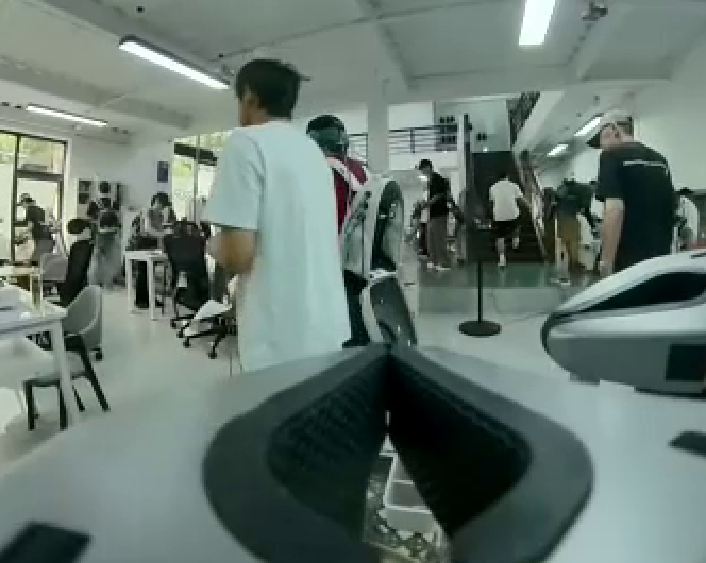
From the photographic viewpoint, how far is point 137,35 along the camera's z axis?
76.41 inches

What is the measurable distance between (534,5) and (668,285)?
2165 millimetres

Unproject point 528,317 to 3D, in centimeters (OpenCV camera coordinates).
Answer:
(188.1, 47.0, 329.1)

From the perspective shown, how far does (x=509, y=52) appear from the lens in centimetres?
246.7

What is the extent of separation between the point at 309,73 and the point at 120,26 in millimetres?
2034

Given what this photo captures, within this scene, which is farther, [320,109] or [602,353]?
[320,109]

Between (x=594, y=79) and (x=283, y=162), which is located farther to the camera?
(x=594, y=79)

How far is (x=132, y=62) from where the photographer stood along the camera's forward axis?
8.417ft

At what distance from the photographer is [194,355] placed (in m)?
2.771

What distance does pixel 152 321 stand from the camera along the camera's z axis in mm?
3510

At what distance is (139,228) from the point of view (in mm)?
3862

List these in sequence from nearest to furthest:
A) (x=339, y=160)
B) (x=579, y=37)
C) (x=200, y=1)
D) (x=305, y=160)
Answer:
(x=305, y=160), (x=339, y=160), (x=200, y=1), (x=579, y=37)

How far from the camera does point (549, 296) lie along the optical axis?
329.4 cm

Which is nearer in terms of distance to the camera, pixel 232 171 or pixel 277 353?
pixel 232 171

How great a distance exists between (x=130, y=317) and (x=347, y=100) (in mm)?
3747

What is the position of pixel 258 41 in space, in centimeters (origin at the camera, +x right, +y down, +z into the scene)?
(-95.7, -219.5, 239.7)

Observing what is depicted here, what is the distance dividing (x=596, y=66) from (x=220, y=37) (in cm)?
403.2

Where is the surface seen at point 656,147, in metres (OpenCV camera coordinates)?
(3.831, -1.418, 2.789)

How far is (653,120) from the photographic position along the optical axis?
2691mm

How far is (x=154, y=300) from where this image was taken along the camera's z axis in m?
3.641

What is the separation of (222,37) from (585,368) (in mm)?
3390

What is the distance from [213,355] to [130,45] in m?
2.630

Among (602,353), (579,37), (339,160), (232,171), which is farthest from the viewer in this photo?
(579,37)
